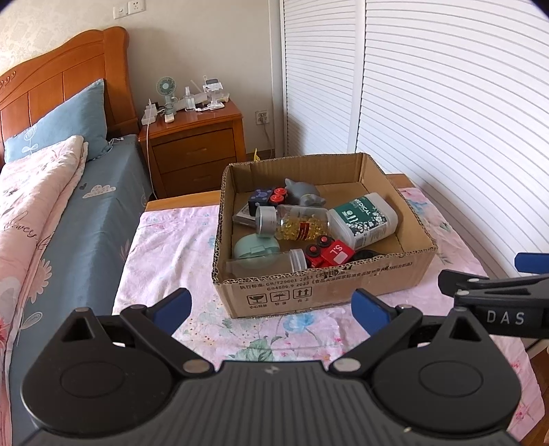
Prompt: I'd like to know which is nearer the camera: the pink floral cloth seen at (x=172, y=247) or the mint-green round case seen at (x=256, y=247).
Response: the mint-green round case

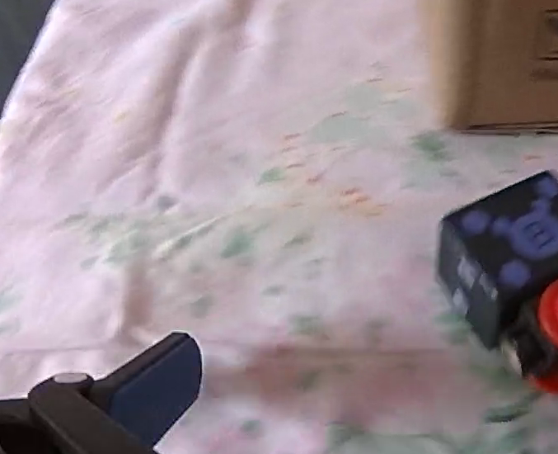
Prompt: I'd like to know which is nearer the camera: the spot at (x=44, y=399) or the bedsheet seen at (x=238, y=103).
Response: the spot at (x=44, y=399)

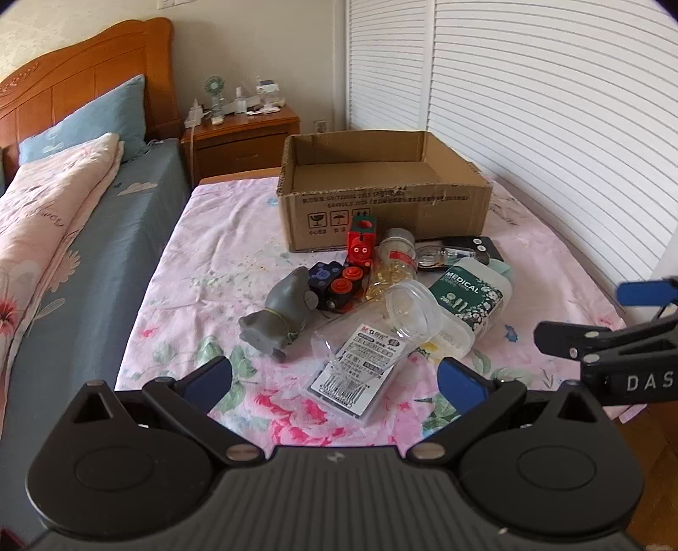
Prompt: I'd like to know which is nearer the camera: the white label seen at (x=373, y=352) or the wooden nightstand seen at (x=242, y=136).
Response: the white label

